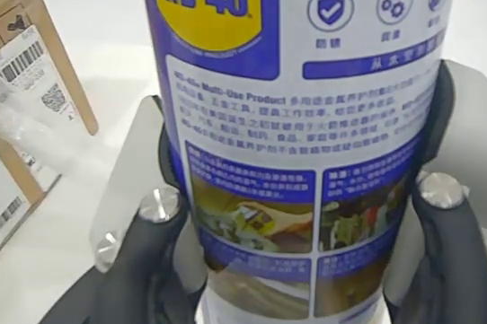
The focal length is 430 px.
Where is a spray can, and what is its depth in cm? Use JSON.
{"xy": [296, 17], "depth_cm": 6.6}
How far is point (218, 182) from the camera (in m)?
0.086
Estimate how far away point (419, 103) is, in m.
0.086
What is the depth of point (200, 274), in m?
0.093
